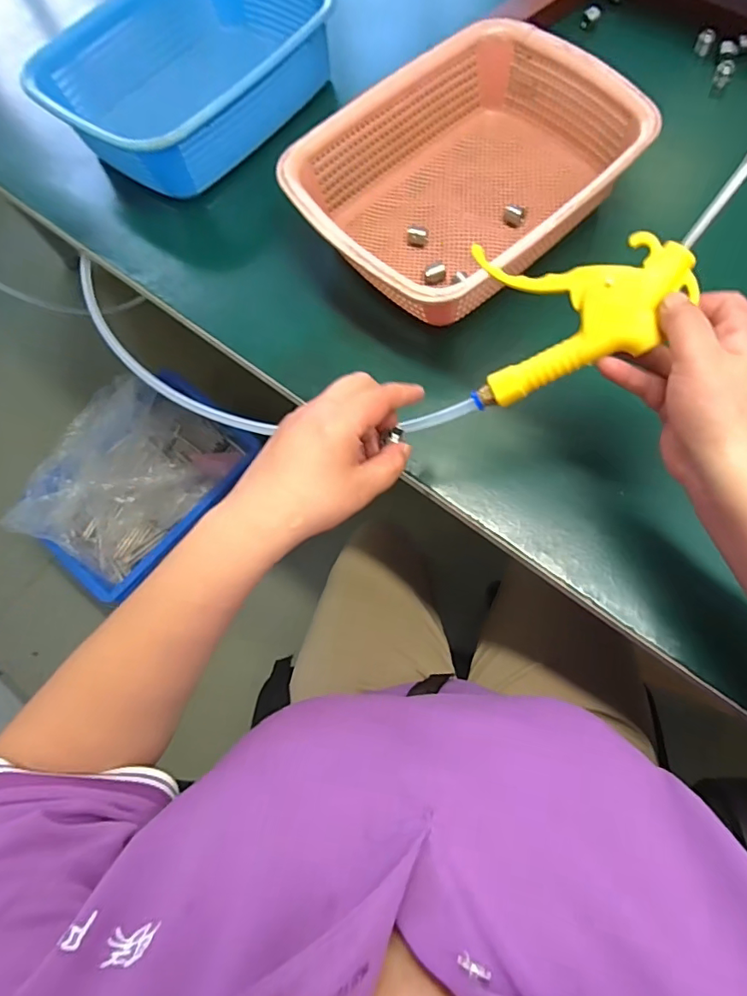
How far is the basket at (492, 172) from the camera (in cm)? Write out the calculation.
Endpoints: (344, 259), (599, 58)
Real span: about 29.5 cm
Span in the image = sqrt((599 - 344)^2 + (259 - 58)^2) = 325 px
Focal length: about 510 px
Distance = focal length * real span / span in the image = 510 * 29.5 / 325 = 46.3 cm
